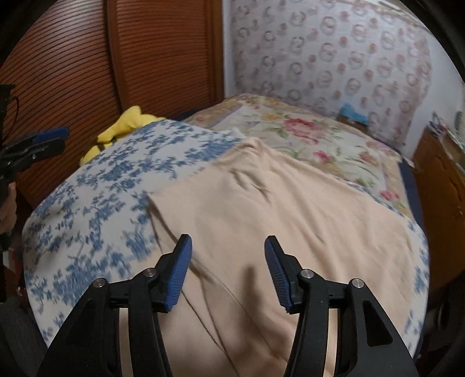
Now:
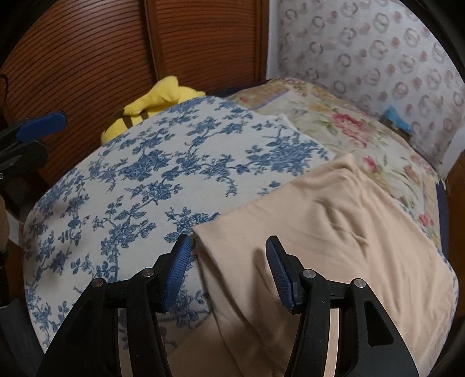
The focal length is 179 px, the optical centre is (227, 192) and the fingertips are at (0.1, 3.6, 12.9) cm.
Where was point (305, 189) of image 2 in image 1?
[221, 166]
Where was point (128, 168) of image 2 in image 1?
[106, 175]
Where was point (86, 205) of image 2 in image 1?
[76, 202]
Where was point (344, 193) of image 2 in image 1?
[246, 161]
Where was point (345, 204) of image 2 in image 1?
[247, 167]
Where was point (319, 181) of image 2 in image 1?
[230, 158]
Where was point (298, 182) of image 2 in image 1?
[215, 163]
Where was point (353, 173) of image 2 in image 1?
[255, 149]
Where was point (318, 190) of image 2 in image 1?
[230, 164]
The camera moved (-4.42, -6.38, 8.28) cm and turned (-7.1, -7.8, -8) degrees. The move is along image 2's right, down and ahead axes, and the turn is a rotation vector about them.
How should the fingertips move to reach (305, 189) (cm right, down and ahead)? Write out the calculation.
In image 1: (221, 166)
Lens distortion: too large to triangulate
Depth ≈ 16.1 cm
Right of the camera ≈ 7.5 cm
Down from the camera ≈ -0.2 cm
From the fingertips = (right, down, depth) - fingertips = (7.5, -0.2, 16.1) - (0.1, 3.6, 12.9) = (7.4, -3.8, 3.2) cm
Between the fingers? no
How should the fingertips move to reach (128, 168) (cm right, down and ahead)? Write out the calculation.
In image 1: (106, 175)
Lens distortion: too large to triangulate
Depth ≈ 21.2 cm
Right of the camera ≈ -13.4 cm
Down from the camera ≈ -3.2 cm
From the fingertips = (right, down, depth) - fingertips = (-13.4, -3.2, 21.2) - (0.1, 3.6, 12.9) = (-13.5, -6.8, 8.3) cm
Between the fingers? no
